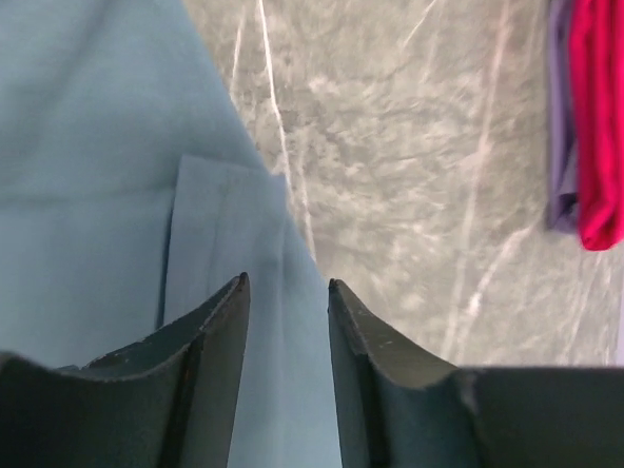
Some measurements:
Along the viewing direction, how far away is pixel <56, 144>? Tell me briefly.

The distance from the camera to pixel <56, 144> is 0.140 meters.

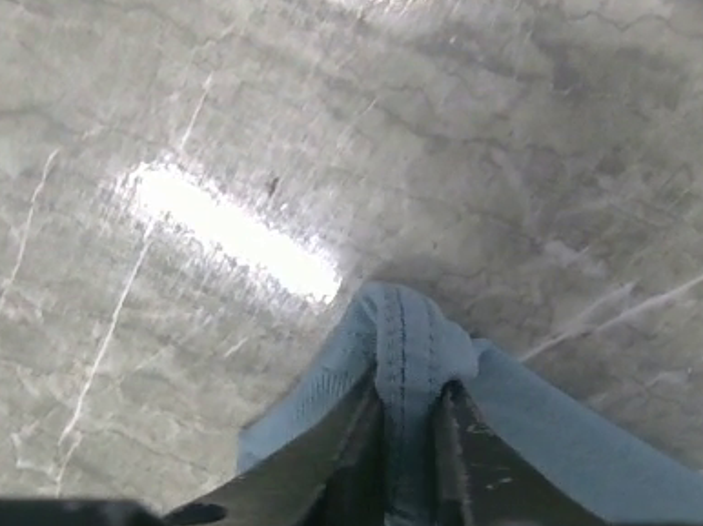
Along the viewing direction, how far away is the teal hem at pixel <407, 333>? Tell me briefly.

The distance from the camera to the teal hem at pixel <407, 333> is 0.141 meters.

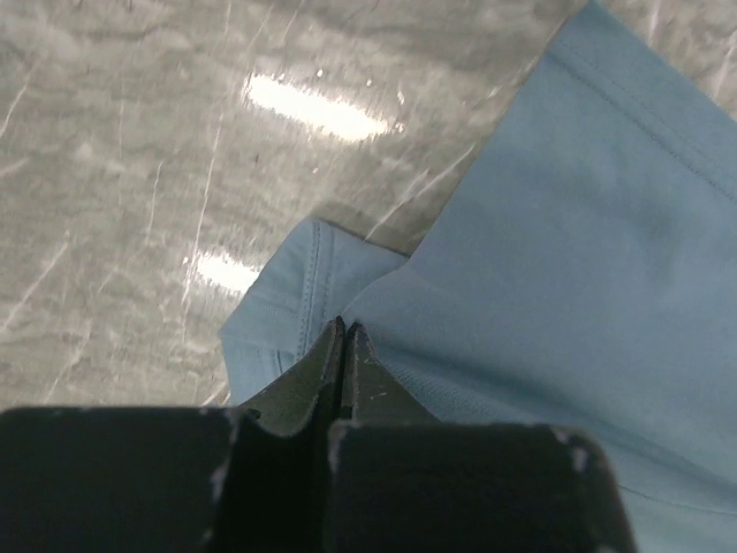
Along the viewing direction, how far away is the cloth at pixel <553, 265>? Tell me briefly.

The distance from the camera to the cloth at pixel <553, 265> is 0.206 meters.

